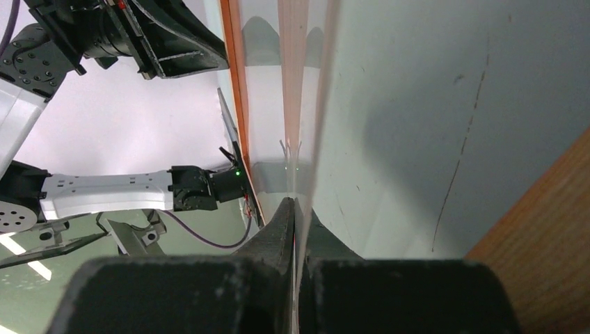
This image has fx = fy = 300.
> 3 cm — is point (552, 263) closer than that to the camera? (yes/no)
No.
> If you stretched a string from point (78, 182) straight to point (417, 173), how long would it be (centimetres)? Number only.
57.0
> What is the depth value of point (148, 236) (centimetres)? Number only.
105.9
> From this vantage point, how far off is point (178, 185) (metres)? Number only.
0.549
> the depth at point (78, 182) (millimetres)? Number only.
498
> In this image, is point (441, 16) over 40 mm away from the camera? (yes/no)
Yes.
